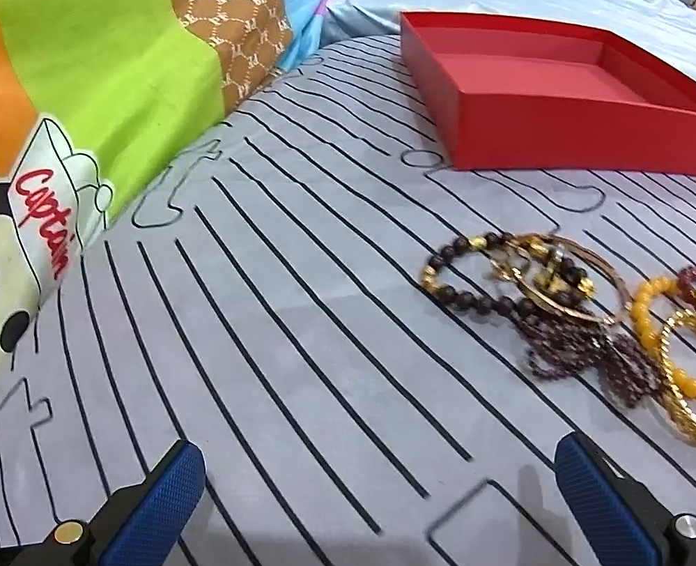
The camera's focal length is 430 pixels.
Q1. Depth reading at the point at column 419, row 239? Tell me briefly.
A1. Depth: 0.198 meters.

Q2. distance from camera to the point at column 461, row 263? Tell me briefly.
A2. Around 0.186 meters.

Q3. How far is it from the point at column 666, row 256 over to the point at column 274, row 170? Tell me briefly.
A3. Around 0.227 meters.

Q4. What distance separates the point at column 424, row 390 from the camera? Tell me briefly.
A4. Looks like 0.145 meters.

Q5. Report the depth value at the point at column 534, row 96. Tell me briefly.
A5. Depth: 0.195 meters.

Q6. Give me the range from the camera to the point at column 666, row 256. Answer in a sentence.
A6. Its depth is about 0.178 meters.

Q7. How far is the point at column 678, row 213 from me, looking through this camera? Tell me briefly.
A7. Close to 0.199 meters.

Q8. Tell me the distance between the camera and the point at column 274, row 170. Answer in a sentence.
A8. That's 0.250 meters.

